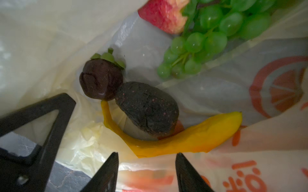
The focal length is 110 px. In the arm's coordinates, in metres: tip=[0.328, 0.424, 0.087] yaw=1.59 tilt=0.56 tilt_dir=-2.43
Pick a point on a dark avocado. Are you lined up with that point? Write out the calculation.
Dark avocado: pixel (148, 108)
Where the gripper would land: (164, 129)
Error right in the image ≈ -0.005 m
Error up in the image ≈ 0.038 m
Image right, in the arm's axes = (cos(yaw), sin(yaw)) = (cos(1.59), sin(1.59)) = (-0.019, 1.000)
Image up, in the arm's axes = (-sin(yaw), cos(yaw)) = (-1.000, -0.019)
Move = error right × image right + error up × image up = -0.005 × (-0.019, 1.000) + 0.038 × (-1.000, -0.019) = (-0.038, -0.006) m
Goal = tip + move = (0.328, 0.424) + (-0.038, -0.006) = (0.290, 0.418) m
Length of the move = √((-0.038)² + (-0.006)²) = 0.038 m
Lined up (within 0.02 m)? 0.038 ≥ 0.02, so no
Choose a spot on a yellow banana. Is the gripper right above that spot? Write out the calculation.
Yellow banana: pixel (191, 138)
Where the gripper would land: (164, 129)
Error right in the image ≈ 0.038 m
Error up in the image ≈ 0.004 m
Image right, in the arm's axes = (cos(yaw), sin(yaw)) = (cos(1.59), sin(1.59)) = (-0.019, 1.000)
Image up, in the arm's axes = (-sin(yaw), cos(yaw)) = (-1.000, -0.019)
Move = error right × image right + error up × image up = 0.038 × (-0.019, 1.000) + 0.004 × (-1.000, -0.019) = (-0.005, 0.038) m
Goal = tip + move = (0.328, 0.424) + (-0.005, 0.038) = (0.323, 0.462) m
Length of the move = √((-0.005)² + 0.038²) = 0.038 m
Lined up (within 0.02 m)? 0.038 ≥ 0.02, so no
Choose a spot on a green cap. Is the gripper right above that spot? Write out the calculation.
Green cap: pixel (108, 57)
Where the gripper would land: (164, 129)
Error right in the image ≈ -0.070 m
Error up in the image ≈ 0.098 m
Image right, in the arm's axes = (cos(yaw), sin(yaw)) = (cos(1.59), sin(1.59)) = (-0.019, 1.000)
Image up, in the arm's axes = (-sin(yaw), cos(yaw)) = (-1.000, -0.019)
Move = error right × image right + error up × image up = -0.070 × (-0.019, 1.000) + 0.098 × (-1.000, -0.019) = (-0.097, -0.072) m
Goal = tip + move = (0.328, 0.424) + (-0.097, -0.072) = (0.231, 0.352) m
Length of the move = √((-0.097)² + (-0.072)²) = 0.121 m
Lined up (within 0.02 m)? 0.121 ≥ 0.02, so no
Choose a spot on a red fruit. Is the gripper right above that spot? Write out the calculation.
Red fruit: pixel (161, 14)
Where the gripper would land: (164, 129)
Error right in the image ≈ 0.007 m (measured parallel to the ground, though from here the point appears left of the landing spot)
Error up in the image ≈ 0.128 m
Image right, in the arm's axes = (cos(yaw), sin(yaw)) = (cos(1.59), sin(1.59)) = (-0.019, 1.000)
Image up, in the arm's axes = (-sin(yaw), cos(yaw)) = (-1.000, -0.019)
Move = error right × image right + error up × image up = 0.007 × (-0.019, 1.000) + 0.128 × (-1.000, -0.019) = (-0.128, 0.005) m
Goal = tip + move = (0.328, 0.424) + (-0.128, 0.005) = (0.200, 0.429) m
Length of the move = √((-0.128)² + 0.005²) = 0.128 m
Lined up (within 0.02 m)? 0.128 ≥ 0.02, so no
